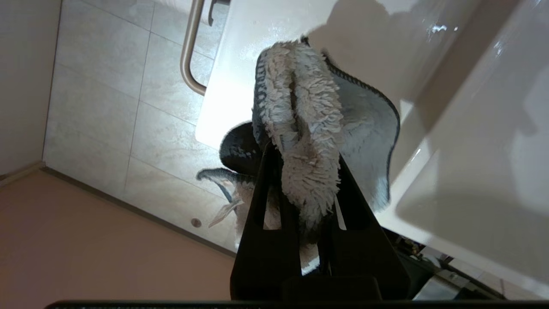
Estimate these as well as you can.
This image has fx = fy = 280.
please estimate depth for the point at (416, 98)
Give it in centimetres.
29.0 cm
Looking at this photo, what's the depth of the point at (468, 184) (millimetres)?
331 mm
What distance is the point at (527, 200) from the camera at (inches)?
13.1 in
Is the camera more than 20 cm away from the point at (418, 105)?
Yes
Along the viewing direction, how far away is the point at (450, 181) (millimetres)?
329 mm
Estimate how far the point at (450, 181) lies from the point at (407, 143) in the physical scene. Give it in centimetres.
10.8 cm
